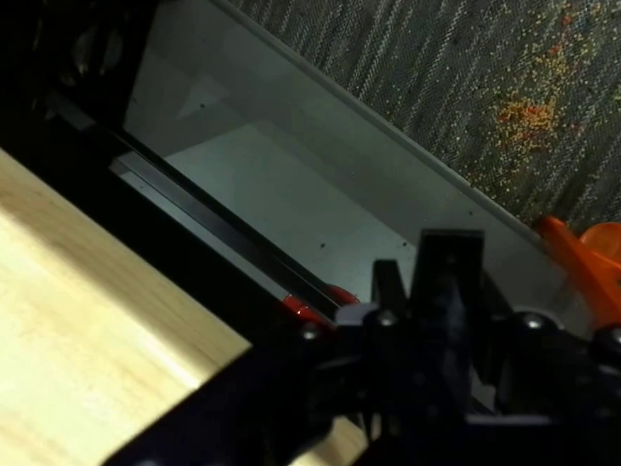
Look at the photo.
Is the camera closer to the stool at column 592, row 281 than to point column 50, row 248?
No.

distance from point column 308, row 336 to the stool at column 592, row 281 in mm?
773 millimetres.

I'd like the distance from the camera to point column 514, row 198. Answer in mm.
1166 millimetres.

What depth does the camera see point column 469, row 332 at in mm?
148 millimetres.

how much behind point column 308, row 336 is point column 173, row 13
Answer in mm.
1226 millimetres.

